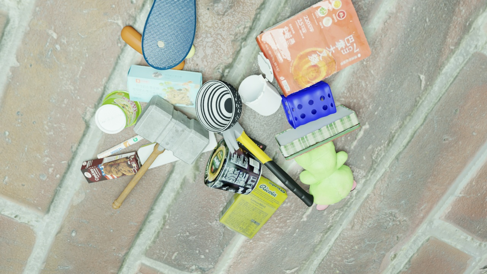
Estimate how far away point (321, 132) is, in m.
0.88
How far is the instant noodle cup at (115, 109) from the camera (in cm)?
84.9
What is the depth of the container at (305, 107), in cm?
89.1
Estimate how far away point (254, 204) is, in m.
0.97
